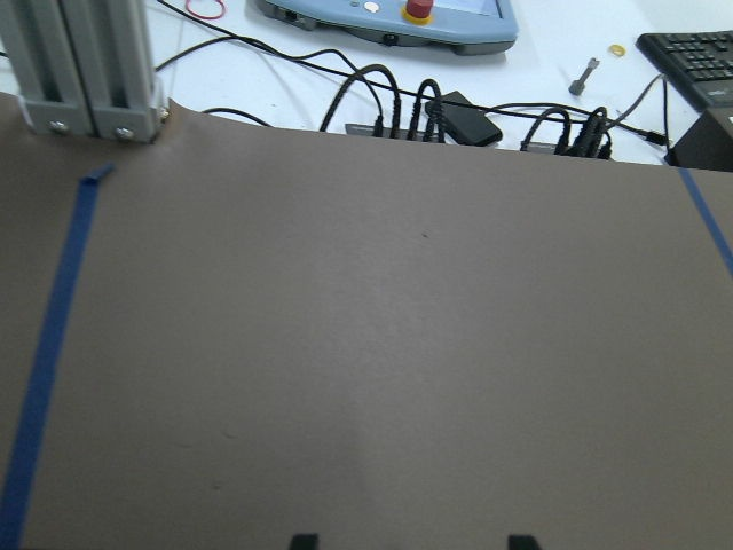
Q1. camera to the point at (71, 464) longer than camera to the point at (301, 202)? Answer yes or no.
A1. no

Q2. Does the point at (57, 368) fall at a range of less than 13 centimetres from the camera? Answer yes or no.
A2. no

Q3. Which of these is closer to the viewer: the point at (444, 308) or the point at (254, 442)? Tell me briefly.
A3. The point at (254, 442) is in front.

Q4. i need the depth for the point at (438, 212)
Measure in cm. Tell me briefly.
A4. Looks like 32.5 centimetres.

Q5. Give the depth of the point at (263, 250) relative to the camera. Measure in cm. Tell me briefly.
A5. Around 28.2 centimetres.

